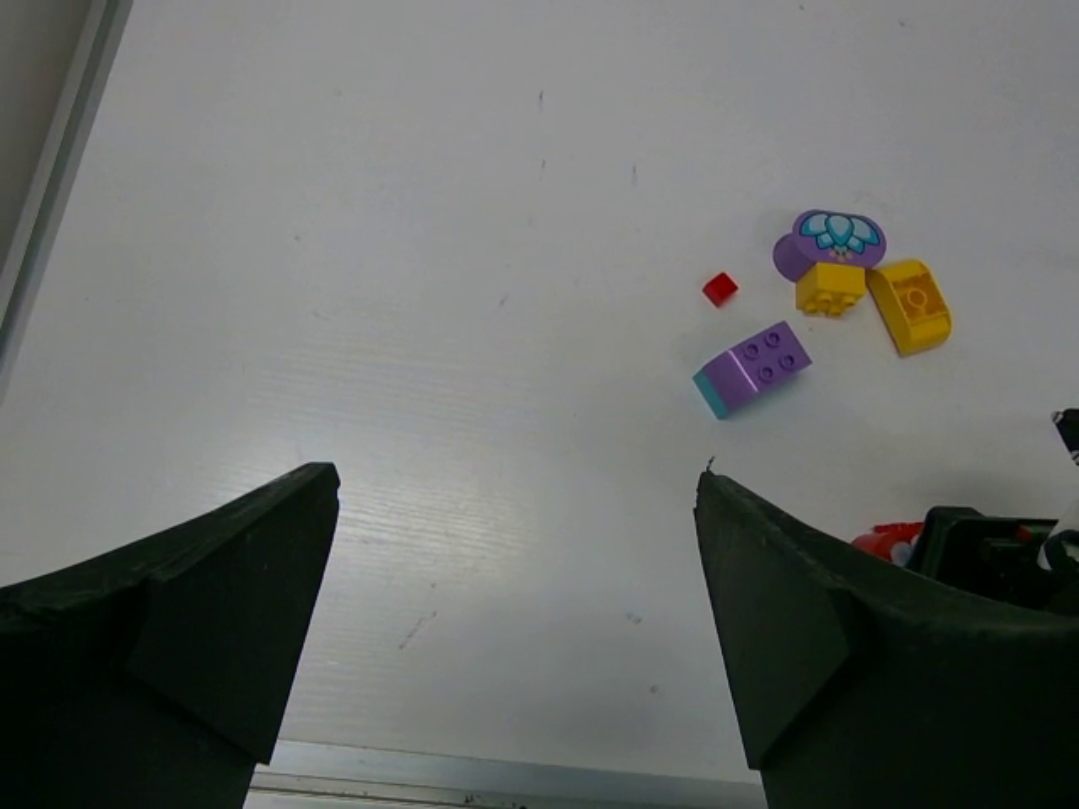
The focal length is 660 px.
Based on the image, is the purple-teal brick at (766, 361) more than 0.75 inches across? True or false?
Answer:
true
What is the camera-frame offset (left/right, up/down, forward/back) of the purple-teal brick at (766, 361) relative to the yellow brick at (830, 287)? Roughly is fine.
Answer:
2 inches to the left, 2 inches down and 1 inch back
